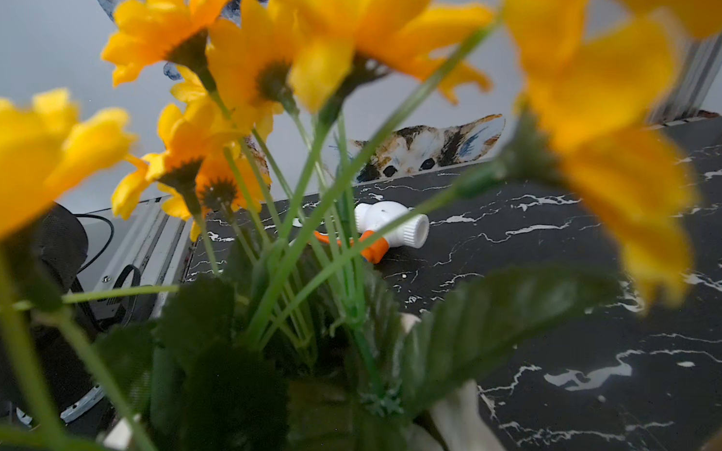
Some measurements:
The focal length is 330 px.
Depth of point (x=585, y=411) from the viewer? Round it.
The distance from the camera to point (x=585, y=411) is 0.21 metres.
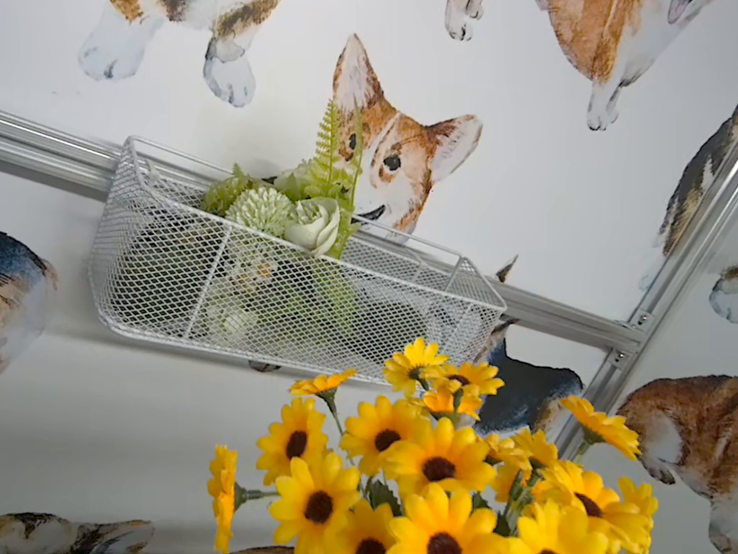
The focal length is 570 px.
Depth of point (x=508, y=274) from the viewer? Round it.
The distance from the camera to point (x=508, y=274) is 0.80 metres.
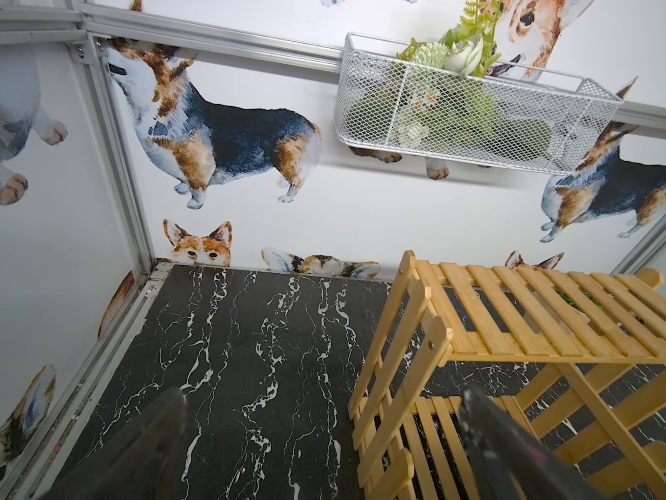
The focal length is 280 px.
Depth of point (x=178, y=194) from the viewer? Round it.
The distance from the camera to point (x=178, y=194) is 0.55 metres.
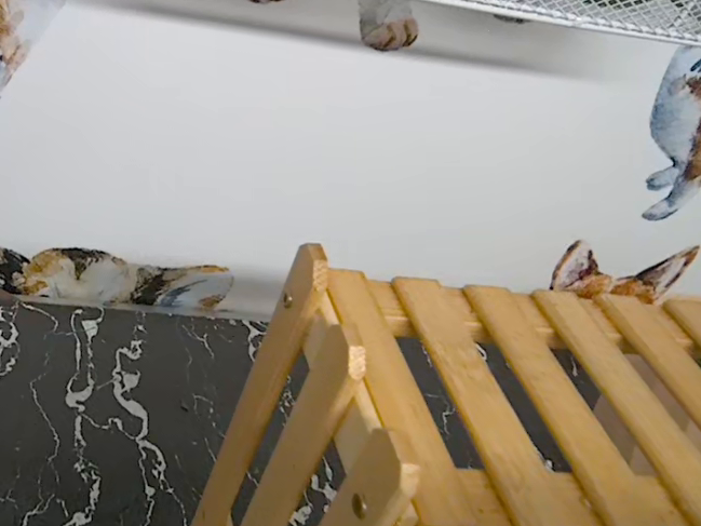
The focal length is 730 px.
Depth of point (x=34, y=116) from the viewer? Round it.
The distance from the camera to point (x=34, y=116) is 0.52 metres.
